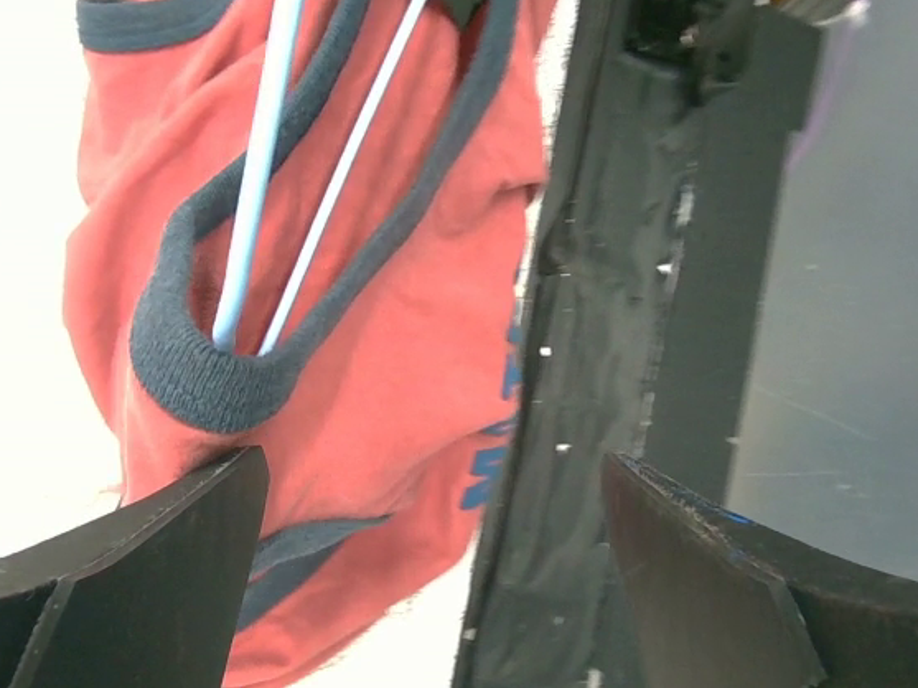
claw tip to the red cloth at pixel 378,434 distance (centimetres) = 7.6
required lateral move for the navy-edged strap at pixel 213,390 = left
